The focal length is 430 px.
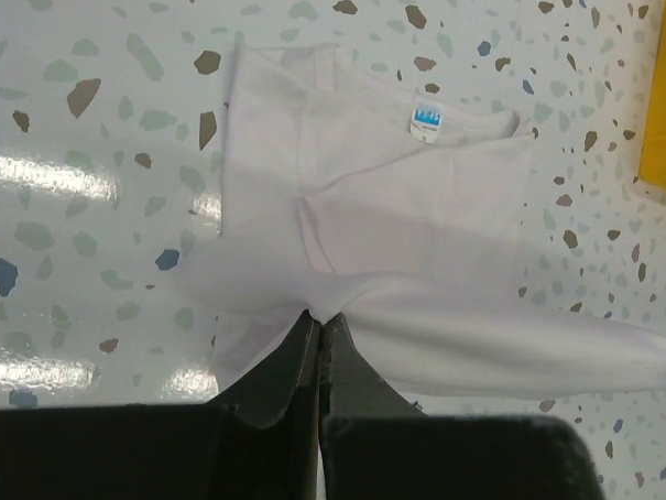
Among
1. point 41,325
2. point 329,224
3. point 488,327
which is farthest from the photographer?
point 329,224

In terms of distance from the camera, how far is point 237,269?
0.959ft

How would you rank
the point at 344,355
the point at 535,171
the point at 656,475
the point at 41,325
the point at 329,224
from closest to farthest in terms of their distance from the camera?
the point at 344,355, the point at 41,325, the point at 329,224, the point at 535,171, the point at 656,475

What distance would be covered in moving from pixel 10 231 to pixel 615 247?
0.514 metres

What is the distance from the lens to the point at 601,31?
42.0cm

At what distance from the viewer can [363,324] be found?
0.149 meters

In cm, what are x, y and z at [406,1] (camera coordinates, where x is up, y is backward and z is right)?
(20.1, -34.2, 6.0)

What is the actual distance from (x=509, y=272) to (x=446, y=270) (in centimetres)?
6.8

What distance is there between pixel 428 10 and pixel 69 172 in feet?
0.970

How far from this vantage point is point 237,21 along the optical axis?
297 mm

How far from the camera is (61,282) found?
0.264 m

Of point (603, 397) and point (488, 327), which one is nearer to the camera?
point (488, 327)

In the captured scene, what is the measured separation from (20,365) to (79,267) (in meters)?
0.065

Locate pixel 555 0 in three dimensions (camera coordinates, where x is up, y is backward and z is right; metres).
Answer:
(0.238, -0.398, 0.212)

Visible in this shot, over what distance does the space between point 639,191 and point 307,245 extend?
0.372 metres

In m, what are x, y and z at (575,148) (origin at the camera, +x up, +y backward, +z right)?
(0.100, -0.409, 0.237)

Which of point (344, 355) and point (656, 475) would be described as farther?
point (656, 475)

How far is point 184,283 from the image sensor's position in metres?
0.288

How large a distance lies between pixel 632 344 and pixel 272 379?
20.8cm

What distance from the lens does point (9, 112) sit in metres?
0.253

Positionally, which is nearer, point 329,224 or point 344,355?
point 344,355

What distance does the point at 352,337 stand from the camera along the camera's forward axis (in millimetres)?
152

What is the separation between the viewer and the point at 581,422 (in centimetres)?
41.8
